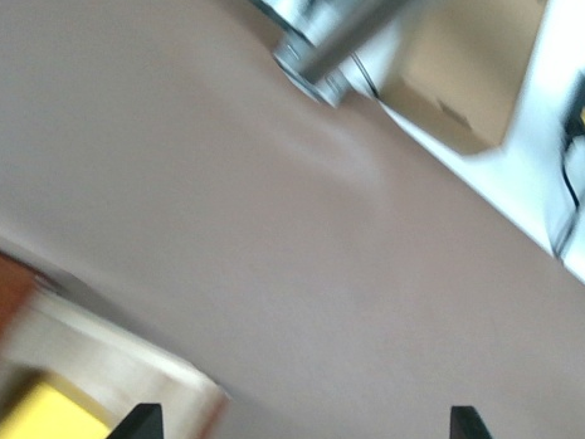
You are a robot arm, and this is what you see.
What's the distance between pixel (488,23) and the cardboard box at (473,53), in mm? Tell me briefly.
Measured point to point, pixel (488,23) and the cardboard box at (473,53) are 54 mm apart.
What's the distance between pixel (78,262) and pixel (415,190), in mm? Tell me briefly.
Measured point to point, pixel (78,262) and pixel (415,190) are 392 mm apart.
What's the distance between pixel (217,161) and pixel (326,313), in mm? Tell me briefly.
Measured point to point, pixel (217,161) and pixel (326,313) are 208 mm apart.
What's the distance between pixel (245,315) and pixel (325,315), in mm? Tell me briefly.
Measured point to point, pixel (245,315) and pixel (325,315) are 93 mm apart.
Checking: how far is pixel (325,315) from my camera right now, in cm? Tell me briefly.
The camera is separated from pixel (325,315) by 55.5 cm.
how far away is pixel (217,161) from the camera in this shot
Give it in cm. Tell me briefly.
The range from the camera to pixel (217,161) is 52.6 cm.
